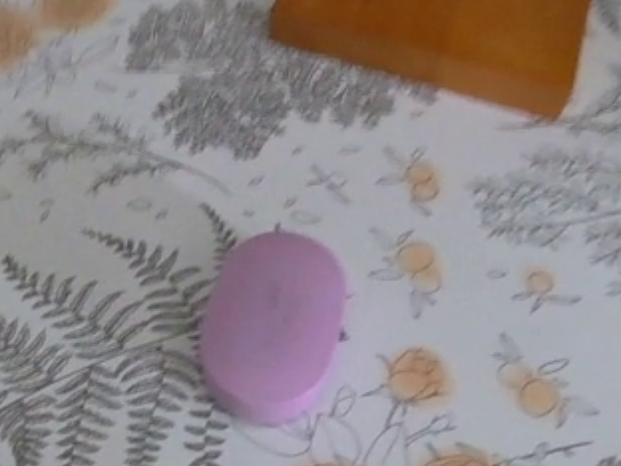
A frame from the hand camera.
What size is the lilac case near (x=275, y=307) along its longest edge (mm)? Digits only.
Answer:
59
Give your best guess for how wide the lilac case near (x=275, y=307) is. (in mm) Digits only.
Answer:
40
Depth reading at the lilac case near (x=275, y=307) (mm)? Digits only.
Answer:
233
